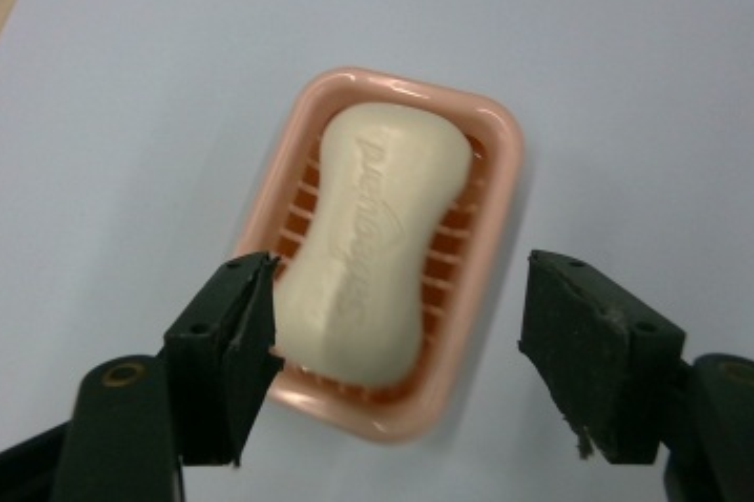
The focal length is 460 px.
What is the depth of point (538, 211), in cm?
18.3
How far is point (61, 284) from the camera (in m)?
0.21
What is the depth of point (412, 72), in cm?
20.5
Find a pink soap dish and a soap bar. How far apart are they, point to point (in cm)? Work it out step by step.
Pink soap dish: pixel (387, 414), depth ~ 15.1 cm
Soap bar: pixel (395, 152), depth ~ 15.7 cm
Gap in the image plane ~ 8.8 cm
Depth gap = 15.7 - 15.1 = 0.6 cm
Distance = sqrt(gap in the image plane**2 + depth gap**2) = sqrt(8.8**2 + 0.6**2) = 8.8 cm
